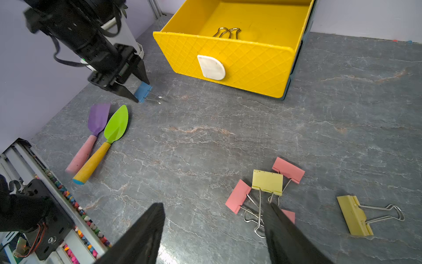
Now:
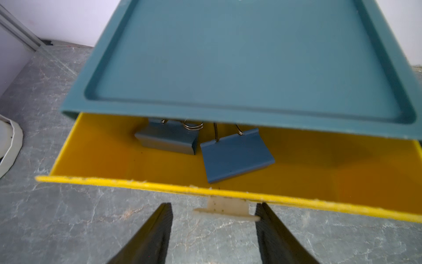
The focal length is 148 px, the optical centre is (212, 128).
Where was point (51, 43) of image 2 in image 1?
[166, 15]
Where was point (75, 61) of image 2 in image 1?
hidden
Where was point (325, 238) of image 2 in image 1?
[310, 140]
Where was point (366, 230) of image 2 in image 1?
[349, 145]
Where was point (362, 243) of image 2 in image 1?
[341, 151]
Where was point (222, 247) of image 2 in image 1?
[233, 124]
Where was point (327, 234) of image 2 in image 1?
[313, 138]
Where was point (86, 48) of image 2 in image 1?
hidden
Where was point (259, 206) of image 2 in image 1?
on the gripper
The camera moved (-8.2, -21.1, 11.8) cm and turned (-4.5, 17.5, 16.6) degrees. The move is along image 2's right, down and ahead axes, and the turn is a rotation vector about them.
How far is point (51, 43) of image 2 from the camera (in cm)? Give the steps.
In image 1: (166, 15)
Lens distortion: small, but non-square pixels can throw off triangulation
Depth by eye ≈ 43.4 cm
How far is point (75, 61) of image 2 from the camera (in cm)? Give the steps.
In image 1: hidden, so can't triangulate
Depth by eye ≈ 40.3 cm
